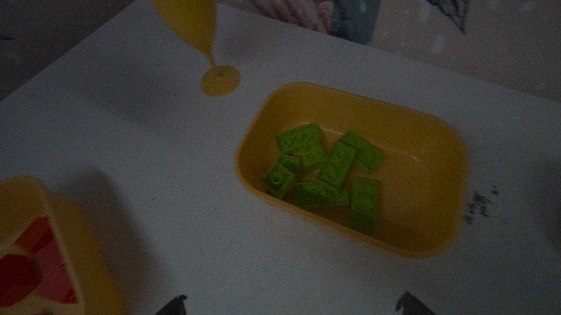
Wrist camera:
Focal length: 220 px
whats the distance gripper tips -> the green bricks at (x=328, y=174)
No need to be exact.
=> 8 inches
